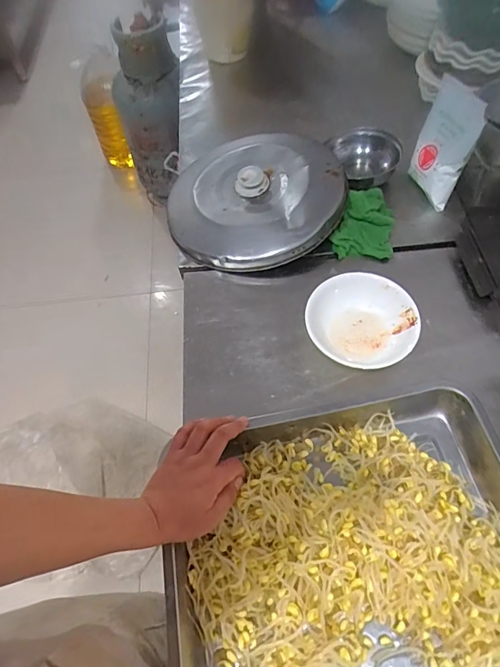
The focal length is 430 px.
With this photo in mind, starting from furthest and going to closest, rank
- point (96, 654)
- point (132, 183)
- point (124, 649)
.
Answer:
1. point (132, 183)
2. point (124, 649)
3. point (96, 654)

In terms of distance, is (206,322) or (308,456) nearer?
(308,456)

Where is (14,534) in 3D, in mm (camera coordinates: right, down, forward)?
(-187, 160, 341)

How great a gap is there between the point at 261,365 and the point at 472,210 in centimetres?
48.1

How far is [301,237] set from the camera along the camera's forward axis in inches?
27.12

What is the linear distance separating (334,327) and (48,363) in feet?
5.41

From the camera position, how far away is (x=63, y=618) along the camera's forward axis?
1.376ft

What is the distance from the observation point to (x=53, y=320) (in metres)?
1.91

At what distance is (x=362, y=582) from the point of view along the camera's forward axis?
436mm

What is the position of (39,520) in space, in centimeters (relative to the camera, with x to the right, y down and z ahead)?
(-17.5, 15.5, 35.6)

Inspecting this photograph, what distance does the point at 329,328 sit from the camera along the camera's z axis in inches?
24.41

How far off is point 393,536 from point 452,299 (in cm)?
39.4

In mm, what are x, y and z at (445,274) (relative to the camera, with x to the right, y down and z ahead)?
(322, -97, 706)

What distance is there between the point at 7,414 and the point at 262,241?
1.70m

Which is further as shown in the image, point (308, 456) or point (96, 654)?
point (308, 456)

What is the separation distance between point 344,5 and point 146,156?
1.07 m

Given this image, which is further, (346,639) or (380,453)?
(380,453)

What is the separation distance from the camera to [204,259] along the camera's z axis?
2.394ft

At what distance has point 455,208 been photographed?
0.80 m

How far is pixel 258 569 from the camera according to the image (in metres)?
0.45

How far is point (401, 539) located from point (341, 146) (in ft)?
2.42

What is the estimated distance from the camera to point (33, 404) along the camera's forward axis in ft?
6.28

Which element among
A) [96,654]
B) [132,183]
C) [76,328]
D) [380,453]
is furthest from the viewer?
[132,183]
